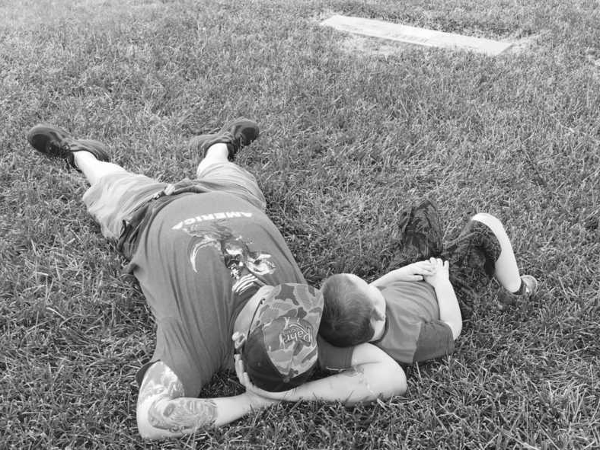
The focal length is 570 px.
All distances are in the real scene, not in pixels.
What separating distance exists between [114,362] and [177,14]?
427 centimetres

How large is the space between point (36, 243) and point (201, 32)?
9.93 feet

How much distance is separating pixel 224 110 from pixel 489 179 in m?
1.86

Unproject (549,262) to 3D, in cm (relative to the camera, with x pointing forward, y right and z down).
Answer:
(282, 122, 18)

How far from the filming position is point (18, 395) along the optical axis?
85.6 inches

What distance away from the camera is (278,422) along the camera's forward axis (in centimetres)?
214

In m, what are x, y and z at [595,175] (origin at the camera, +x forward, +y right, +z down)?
(3.37, 1.73, -0.29)

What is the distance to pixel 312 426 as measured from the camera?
83.8 inches

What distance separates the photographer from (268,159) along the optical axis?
11.8ft

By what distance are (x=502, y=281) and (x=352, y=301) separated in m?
0.89

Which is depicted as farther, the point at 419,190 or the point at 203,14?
the point at 203,14

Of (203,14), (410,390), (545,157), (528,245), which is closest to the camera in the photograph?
(410,390)

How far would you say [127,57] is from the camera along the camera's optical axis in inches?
187

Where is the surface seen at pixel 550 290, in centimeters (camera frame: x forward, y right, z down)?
(266, 116, 30)

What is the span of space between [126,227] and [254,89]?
1.97 m

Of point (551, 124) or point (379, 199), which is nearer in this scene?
point (379, 199)

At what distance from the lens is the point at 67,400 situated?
217 centimetres

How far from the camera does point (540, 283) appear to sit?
2.72m

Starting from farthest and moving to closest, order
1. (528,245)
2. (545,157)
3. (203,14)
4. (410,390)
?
(203,14) → (545,157) → (528,245) → (410,390)

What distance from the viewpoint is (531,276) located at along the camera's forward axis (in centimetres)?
272

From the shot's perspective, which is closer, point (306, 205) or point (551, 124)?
point (306, 205)

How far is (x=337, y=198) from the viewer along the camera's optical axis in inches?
131

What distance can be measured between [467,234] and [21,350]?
2.03 meters
